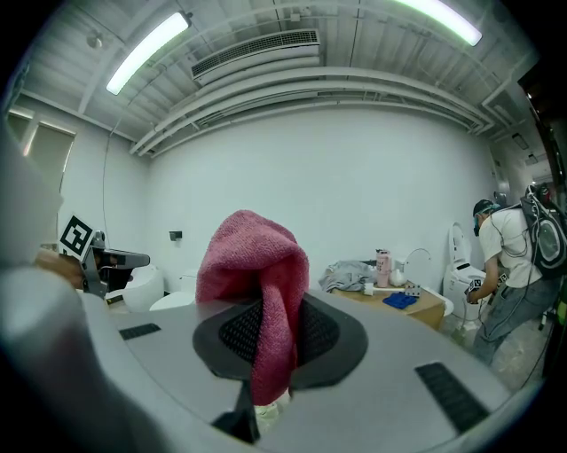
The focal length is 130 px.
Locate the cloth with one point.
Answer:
(255,288)

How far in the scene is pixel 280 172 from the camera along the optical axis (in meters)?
1.322

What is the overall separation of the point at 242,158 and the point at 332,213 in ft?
3.797

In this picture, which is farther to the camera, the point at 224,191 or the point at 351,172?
the point at 224,191

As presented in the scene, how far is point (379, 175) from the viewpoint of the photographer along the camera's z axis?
44.44 inches

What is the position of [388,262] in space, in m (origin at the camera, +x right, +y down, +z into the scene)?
(0.676, 0.240, 0.721)

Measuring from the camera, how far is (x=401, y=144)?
3.497ft

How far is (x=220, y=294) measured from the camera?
88 mm

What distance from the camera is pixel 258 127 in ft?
4.528

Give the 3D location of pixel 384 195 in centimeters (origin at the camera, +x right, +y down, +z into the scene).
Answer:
(100.4, -30.5, 112.1)

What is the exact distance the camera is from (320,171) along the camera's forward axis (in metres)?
1.245

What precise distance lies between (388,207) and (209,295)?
1516 millimetres

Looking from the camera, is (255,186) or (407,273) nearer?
(407,273)

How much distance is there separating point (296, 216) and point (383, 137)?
1345 mm

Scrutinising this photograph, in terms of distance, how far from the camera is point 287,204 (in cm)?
130.7

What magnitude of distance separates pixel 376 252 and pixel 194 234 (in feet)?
6.243

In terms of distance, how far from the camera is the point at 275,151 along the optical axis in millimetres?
1335

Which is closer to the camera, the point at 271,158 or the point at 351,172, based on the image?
the point at 351,172
